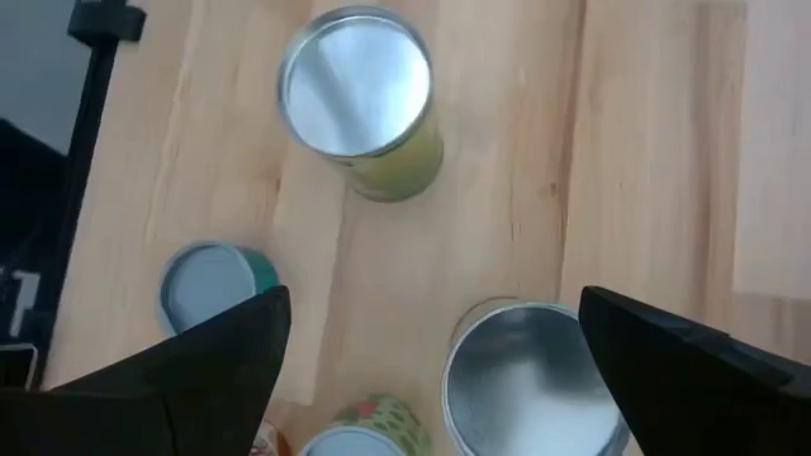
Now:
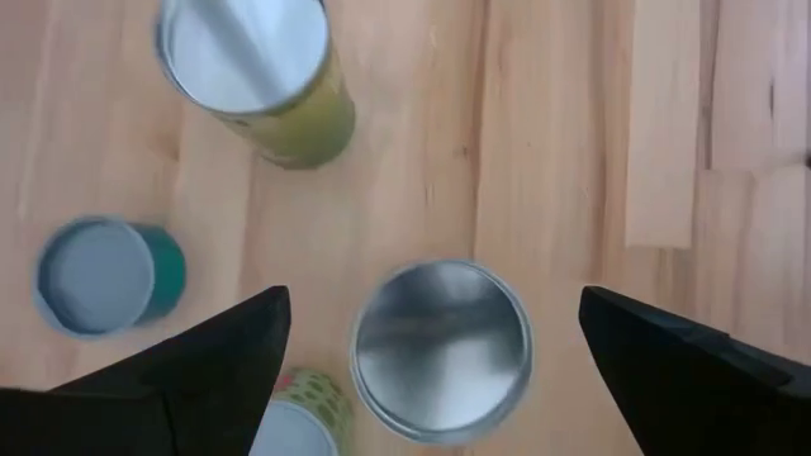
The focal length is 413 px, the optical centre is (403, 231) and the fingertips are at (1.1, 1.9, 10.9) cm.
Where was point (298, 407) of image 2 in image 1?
[382, 436]
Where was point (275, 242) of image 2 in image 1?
[363, 269]
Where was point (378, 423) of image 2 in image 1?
out of view
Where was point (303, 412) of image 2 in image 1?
[387, 442]
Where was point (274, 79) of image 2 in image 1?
[377, 125]
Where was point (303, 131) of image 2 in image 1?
[398, 170]
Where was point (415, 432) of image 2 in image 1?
out of view
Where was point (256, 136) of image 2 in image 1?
[353, 173]
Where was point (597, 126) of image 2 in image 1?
[700, 165]
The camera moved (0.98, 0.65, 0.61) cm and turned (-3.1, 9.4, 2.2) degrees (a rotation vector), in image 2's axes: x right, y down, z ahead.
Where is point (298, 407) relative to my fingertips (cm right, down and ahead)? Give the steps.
Same point in image 1: (382, 436)
Lens distortion: small
With the camera's turn undone = (382, 436) rotated by (3.1, -9.4, -2.2) degrees = (322, 415)
Shift in x = 322 - 298 = 24 px
Pixels from centre = 322 - 403 = -81 px
Depth = (focal length * move right - pixels from centre * move ahead) / shift = (413 * 0.98 - (-81) * 0.61) / 24 = (404.74 - (-49.41)) / 24 = 454.15 / 24 = 18.9 cm
Right of the camera = (x - centre x) * depth / focal length = (298 - 403) * 18.9 / 413 = -4.8 cm
Down from the camera = (y - centre y) * depth / focal length = (407 - 231) * 18.9 / 413 = 8.1 cm
From the fingertips = (right, down, depth) - fingertips = (-4.8, 8.1, 18.9) - (1.1, 1.9, 10.9) = (-5.9, 6.2, 8.0) cm
Between the fingers? no
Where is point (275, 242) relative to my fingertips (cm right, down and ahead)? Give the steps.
Same point in image 1: (363, 269)
Lens distortion: small
With the camera's turn undone = (363, 269) rotated by (3.1, -9.4, -2.2) degrees = (294, 250)
Shift in x = 294 - 275 = 19 px
Pixels from centre = 294 - 403 = -109 px
Depth = (focal length * move right - pixels from centre * move ahead) / shift = (413 * 0.98 - (-109) * 0.61) / 19 = (404.74 - (-66.49)) / 19 = 471.23 / 19 = 24.8 cm
Right of the camera = (x - centre x) * depth / focal length = (275 - 403) * 24.8 / 413 = -7.7 cm
Down from the camera = (y - centre y) * depth / focal length = (242 - 231) * 24.8 / 413 = 0.7 cm
From the fingertips = (right, down, depth) - fingertips = (-7.7, 0.7, 24.8) - (1.1, 1.9, 10.9) = (-8.8, -1.2, 13.9) cm
Between the fingers? no
